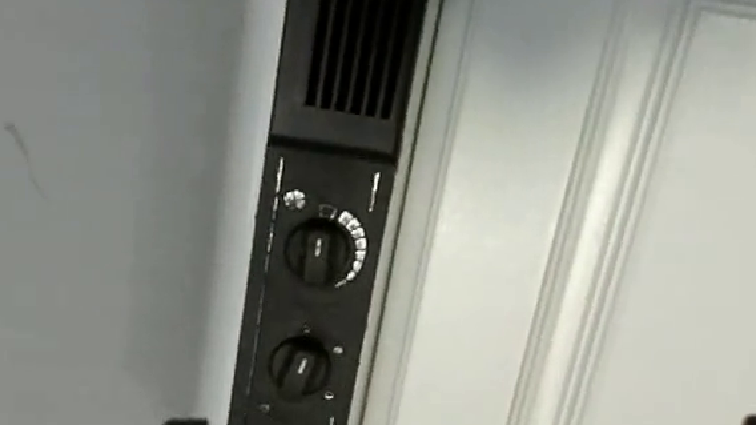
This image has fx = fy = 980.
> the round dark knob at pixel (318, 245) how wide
2.7cm
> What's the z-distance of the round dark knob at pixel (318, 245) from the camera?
37.8cm
